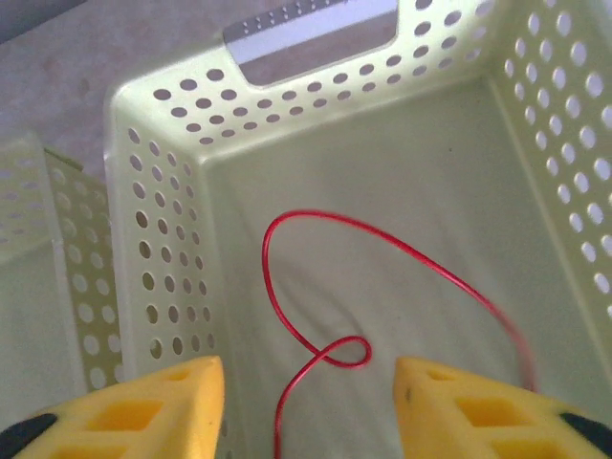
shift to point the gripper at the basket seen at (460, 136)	Right 9.0 centimeters / up 2.8 centimeters
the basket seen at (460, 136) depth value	21.8 centimeters
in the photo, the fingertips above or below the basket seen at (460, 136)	Below
